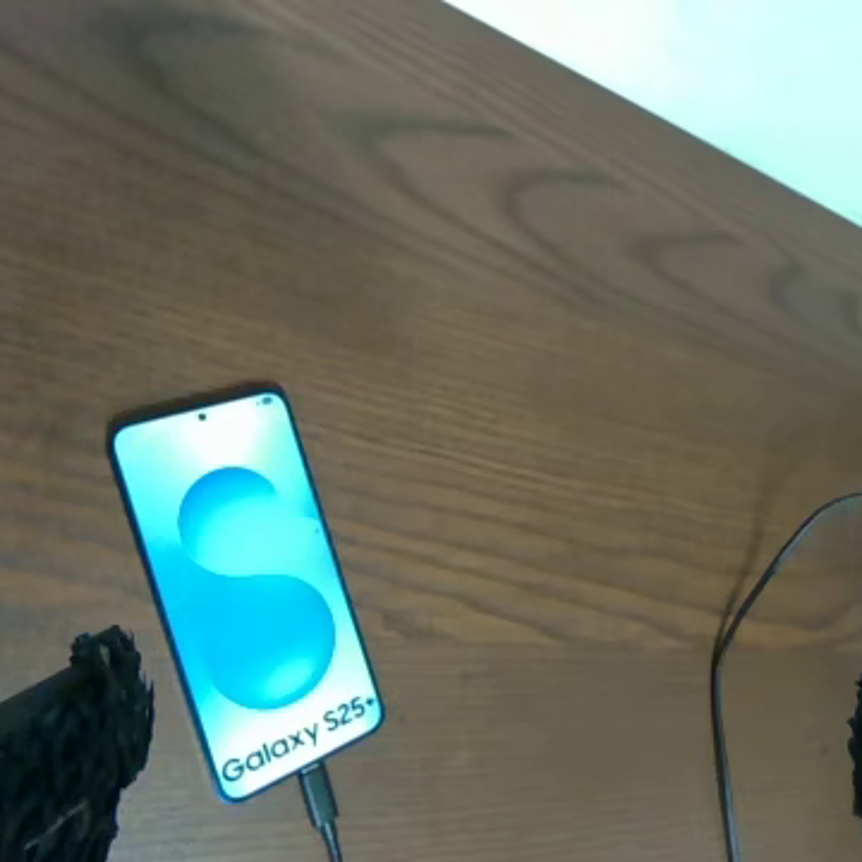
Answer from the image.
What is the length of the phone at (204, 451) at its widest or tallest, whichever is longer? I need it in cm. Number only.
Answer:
15.9
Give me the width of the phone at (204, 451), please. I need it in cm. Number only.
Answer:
7.3
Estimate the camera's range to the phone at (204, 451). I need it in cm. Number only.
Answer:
31.8
